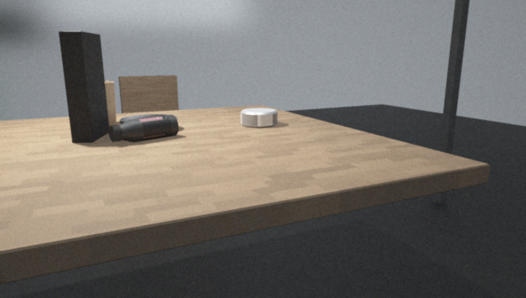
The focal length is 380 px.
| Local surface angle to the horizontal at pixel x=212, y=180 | 0 deg |
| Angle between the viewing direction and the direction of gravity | 76 deg |
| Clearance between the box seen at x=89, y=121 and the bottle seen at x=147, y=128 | 4cm |
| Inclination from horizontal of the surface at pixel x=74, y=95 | 90 deg |
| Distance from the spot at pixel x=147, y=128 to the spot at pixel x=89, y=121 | 11cm |
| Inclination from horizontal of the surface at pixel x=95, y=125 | 90 deg |
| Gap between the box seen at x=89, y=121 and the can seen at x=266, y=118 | 29cm |
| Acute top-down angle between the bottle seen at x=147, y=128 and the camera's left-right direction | 44 deg |
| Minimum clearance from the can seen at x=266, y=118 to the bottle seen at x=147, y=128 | 17cm |
